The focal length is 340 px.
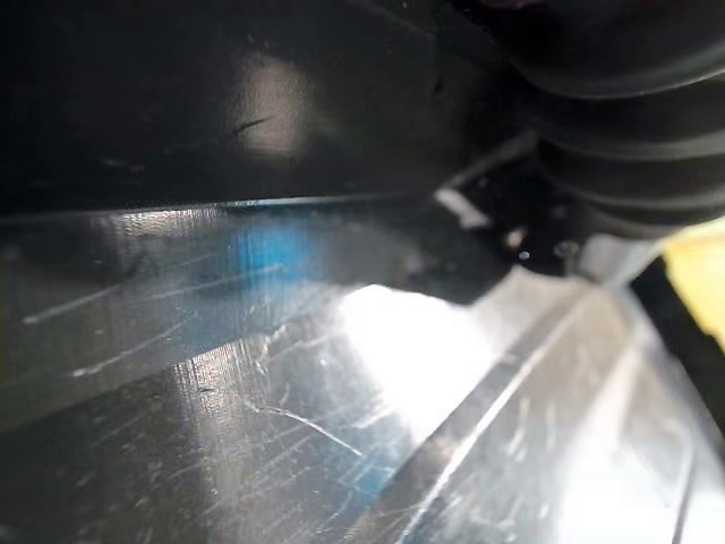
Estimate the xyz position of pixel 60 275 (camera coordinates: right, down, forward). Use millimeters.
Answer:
(-78, -1, 86)

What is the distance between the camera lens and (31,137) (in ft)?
0.256

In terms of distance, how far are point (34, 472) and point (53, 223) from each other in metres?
0.059

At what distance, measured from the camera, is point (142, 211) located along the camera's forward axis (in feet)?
0.319

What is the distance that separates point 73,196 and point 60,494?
7.1cm

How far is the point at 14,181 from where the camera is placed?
0.255 ft

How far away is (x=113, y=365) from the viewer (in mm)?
89

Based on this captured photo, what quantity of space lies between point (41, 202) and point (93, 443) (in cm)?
6.0

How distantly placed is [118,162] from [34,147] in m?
0.016

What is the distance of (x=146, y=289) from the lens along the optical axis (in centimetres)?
9.4

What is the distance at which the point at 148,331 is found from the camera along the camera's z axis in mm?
92

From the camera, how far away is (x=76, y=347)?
0.283 feet

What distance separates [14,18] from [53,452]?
0.096 meters

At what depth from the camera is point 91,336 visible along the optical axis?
8.8 cm

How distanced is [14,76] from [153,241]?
4.4cm

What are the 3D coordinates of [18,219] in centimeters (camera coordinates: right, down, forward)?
(-8.4, -1.5, 8.1)

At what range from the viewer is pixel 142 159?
9.3cm

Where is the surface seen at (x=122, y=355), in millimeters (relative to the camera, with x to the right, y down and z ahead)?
(-65, 19, 90)
